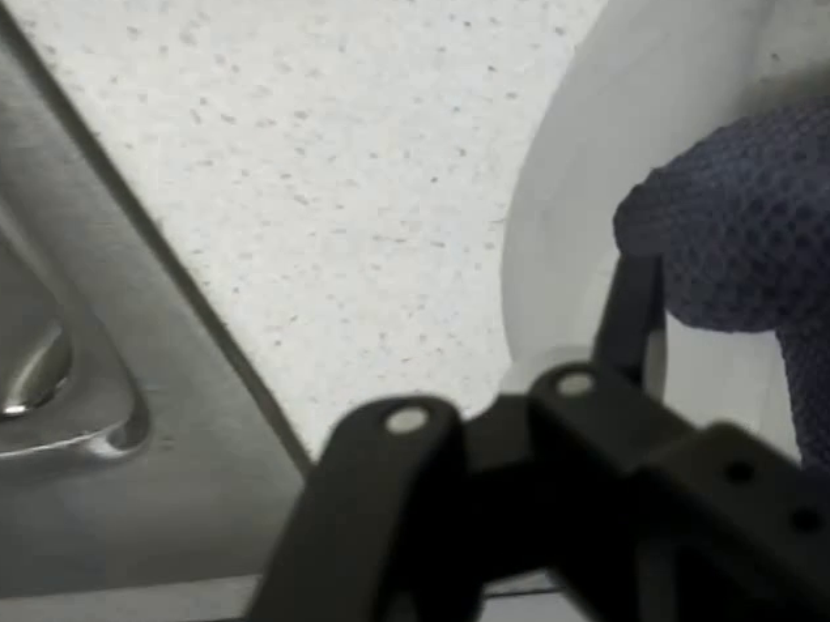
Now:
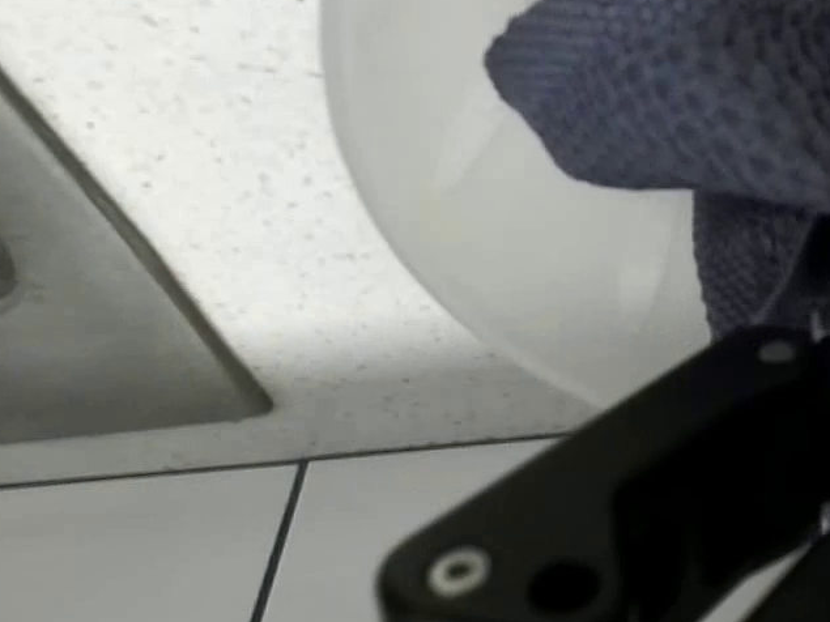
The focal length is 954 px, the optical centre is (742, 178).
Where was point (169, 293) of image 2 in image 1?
[284, 443]
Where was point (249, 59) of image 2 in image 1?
[383, 232]
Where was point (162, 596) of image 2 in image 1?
out of view
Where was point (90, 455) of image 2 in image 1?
[189, 600]
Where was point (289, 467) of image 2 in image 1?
hidden
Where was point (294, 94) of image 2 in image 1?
[419, 262]
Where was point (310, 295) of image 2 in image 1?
hidden
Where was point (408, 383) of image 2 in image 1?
hidden
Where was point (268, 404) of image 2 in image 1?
hidden
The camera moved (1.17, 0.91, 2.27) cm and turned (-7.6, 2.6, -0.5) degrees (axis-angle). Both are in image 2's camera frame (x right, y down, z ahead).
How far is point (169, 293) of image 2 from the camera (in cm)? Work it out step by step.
Same point in image 1: (284, 443)
Lens distortion: small
With the camera's turn undone = (284, 443) rotated by (7.6, -2.6, 0.5) degrees = (241, 311)
Parallax in x = 241 − 169 = 72 px
Pixels from centre = 241 − 742 = -501 px
Depth = (focal length × move right − pixels from centre × move ahead) ÷ parallax = (954 × 1.17 − (-501) × 2.27) ÷ 72 = (1116.18 − (-1137.27)) ÷ 72 = 2253.45 ÷ 72 = 31.3 cm
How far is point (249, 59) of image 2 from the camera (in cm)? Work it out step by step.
Same point in image 1: (383, 232)
Lens distortion: small
With the camera's turn undone = (383, 232) rotated by (7.6, -2.6, 0.5) degrees = (332, 102)
Parallax in x = 332 − 249 = 83 px
Pixels from centre = 332 − 742 = -410 px
Depth = (focal length × move right − pixels from centre × move ahead) ÷ parallax = (954 × 1.17 − (-410) × 2.27) ÷ 83 = (1116.18 − (-930.7)) ÷ 83 = 2046.88 ÷ 83 = 24.7 cm
